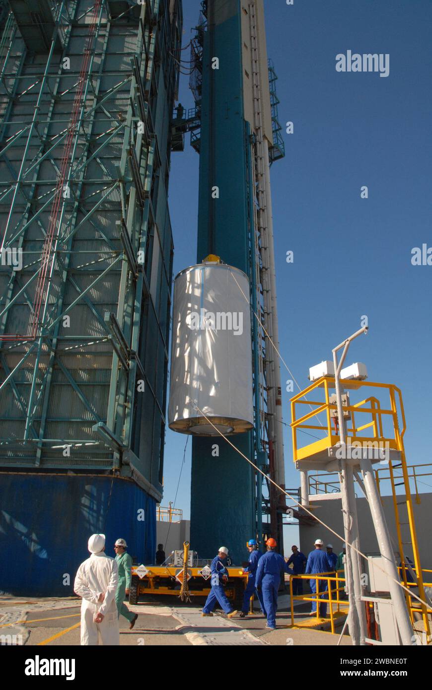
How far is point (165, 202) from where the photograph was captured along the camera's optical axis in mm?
25391

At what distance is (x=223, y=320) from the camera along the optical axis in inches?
643

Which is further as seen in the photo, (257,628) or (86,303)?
(86,303)

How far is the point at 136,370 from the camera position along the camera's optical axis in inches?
669

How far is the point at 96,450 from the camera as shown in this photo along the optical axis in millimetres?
15117

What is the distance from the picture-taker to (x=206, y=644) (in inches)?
281

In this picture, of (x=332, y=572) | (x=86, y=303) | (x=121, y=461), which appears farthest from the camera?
(x=86, y=303)

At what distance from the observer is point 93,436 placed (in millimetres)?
15562

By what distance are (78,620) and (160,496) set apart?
13005 mm

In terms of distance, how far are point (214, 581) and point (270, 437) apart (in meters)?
12.0

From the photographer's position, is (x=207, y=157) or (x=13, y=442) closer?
(x=13, y=442)

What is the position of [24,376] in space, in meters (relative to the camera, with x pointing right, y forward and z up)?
(-6.44, 16.50, -1.06)

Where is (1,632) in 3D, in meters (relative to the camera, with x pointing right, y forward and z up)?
(-3.35, 7.67, -4.48)

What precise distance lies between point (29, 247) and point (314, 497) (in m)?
15.2

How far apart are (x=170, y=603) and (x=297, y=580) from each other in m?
5.81

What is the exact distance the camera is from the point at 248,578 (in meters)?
11.0

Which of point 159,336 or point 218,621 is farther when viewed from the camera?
point 159,336

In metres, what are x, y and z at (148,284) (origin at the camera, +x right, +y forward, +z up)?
(-2.72, 19.86, 2.46)

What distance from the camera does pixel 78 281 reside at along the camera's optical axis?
18.0 meters

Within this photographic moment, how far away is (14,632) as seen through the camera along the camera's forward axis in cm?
759

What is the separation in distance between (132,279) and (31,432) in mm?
6362

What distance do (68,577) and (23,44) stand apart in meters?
22.5
